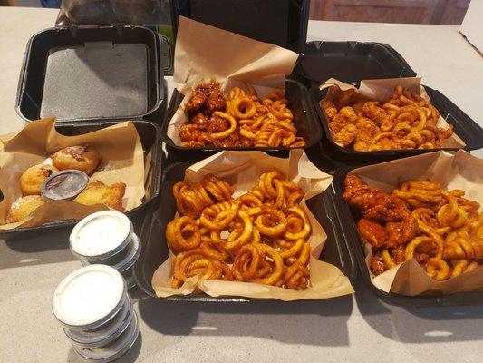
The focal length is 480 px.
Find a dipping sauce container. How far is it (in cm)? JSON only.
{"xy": [107, 242], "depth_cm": 44.2}
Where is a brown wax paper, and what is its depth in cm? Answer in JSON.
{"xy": [242, 182], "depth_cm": 60.9}
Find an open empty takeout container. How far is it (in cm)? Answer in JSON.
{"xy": [91, 74], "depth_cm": 71.0}
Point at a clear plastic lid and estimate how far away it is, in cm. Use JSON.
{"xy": [89, 297], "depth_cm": 40.9}
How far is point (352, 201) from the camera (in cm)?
54.0
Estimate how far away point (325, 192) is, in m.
0.55
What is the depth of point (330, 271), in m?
0.48
